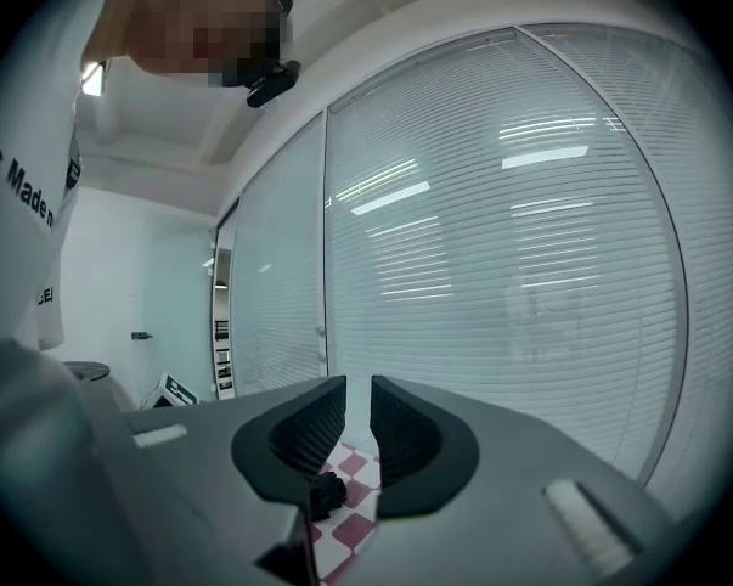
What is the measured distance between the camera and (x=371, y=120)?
0.653 meters

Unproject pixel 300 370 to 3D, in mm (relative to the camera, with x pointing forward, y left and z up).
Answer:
(833, 320, -379)

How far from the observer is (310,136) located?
3.184 feet

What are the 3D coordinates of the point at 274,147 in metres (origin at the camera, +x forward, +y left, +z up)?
(1.245, 0.803, 1.267)

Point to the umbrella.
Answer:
(327, 492)

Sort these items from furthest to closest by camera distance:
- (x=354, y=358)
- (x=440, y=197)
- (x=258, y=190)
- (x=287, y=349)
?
(x=258, y=190), (x=287, y=349), (x=354, y=358), (x=440, y=197)

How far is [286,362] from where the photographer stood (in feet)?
2.963

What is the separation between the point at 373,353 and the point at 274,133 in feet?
6.910

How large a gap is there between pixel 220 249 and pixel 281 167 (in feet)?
6.148

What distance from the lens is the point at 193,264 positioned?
6.506ft

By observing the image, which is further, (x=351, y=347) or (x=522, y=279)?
(x=351, y=347)

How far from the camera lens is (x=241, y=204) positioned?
5.079 ft

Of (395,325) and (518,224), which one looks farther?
(395,325)

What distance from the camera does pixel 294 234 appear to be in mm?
928

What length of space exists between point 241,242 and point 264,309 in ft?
2.623

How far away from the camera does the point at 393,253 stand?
57.5 cm

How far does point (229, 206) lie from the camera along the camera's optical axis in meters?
1.801

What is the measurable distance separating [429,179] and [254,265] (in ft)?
4.040
